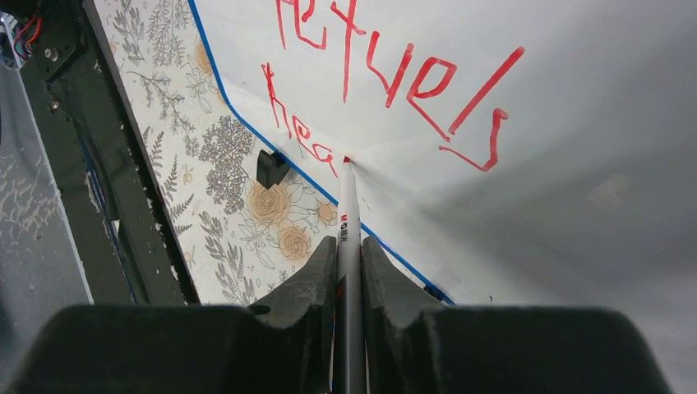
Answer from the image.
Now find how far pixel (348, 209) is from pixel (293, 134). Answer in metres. 0.09
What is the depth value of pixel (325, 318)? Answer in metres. 0.08
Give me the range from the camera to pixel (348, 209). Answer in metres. 0.16
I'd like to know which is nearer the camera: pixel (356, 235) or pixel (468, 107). pixel (468, 107)
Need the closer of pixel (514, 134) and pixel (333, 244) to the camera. pixel (514, 134)
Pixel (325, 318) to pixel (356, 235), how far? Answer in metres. 0.06
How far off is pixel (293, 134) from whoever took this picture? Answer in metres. 0.22
